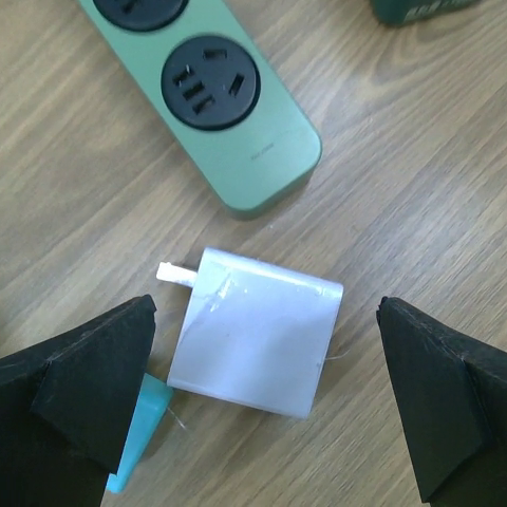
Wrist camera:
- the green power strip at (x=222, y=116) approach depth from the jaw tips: 2.2 inches
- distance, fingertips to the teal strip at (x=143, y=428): 2.5 inches
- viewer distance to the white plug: 6.0 inches
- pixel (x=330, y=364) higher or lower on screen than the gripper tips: lower
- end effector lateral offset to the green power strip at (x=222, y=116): 0.6 inches to the left
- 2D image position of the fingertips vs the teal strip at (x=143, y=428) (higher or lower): higher
